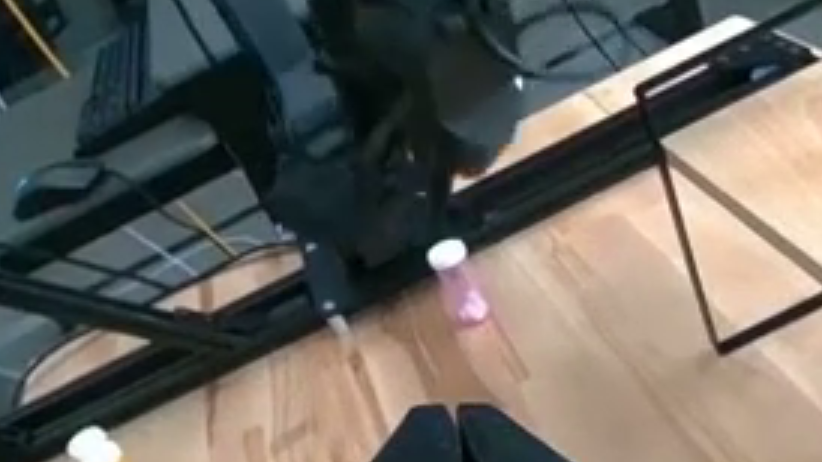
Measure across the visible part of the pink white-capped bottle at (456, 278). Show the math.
Real size ≈ 6.4 cm
Edges: (442, 241), (473, 322)
Size in the image = √((473 - 442)² + (322 - 241)²) = 87 px
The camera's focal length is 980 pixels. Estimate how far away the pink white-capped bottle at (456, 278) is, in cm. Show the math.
Distance from the camera = focal length · real size / size in the image = 980 · 6.4 / 87 = 72.1 cm
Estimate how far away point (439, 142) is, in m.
0.53
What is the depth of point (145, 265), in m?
1.05
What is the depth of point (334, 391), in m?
0.71
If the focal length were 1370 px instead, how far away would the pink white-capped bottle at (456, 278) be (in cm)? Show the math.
Distance from the camera = focal length · real size / size in the image = 1370 · 6.4 / 87 = 100.8 cm
